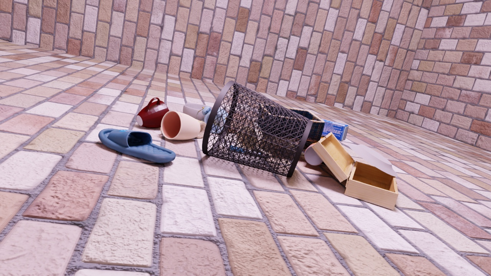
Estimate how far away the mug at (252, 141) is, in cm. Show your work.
Endpoints: (236, 131), (268, 156)
Real span ~ 13.1 cm
Span in the image = sqrt((268 - 236)**2 + (156 - 131)**2) = 41 px
Focal length ~ 350 px
Distance = focal length * real span / span in the image = 350 * 13.1 / 41 = 111.8 cm
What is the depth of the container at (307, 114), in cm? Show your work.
Endpoints: (291, 107), (313, 142)
Real span ~ 13.4 cm
Span in the image = sqrt((313 - 291)**2 + (142 - 107)**2) = 41 px
Distance = focal length * real span / span in the image = 350 * 13.4 / 41 = 114.4 cm
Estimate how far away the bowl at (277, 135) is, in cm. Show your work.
Endpoints: (257, 137), (300, 137)
Real span ~ 15.2 cm
Span in the image = 300 - 257 = 43 px
Distance = focal length * real span / span in the image = 350 * 15.2 / 43 = 123.7 cm
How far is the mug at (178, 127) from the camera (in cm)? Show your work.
Endpoints: (160, 125), (200, 125)
Real span ~ 12.3 cm
Span in the image = 200 - 160 = 40 px
Distance = focal length * real span / span in the image = 350 * 12.3 / 40 = 107.6 cm
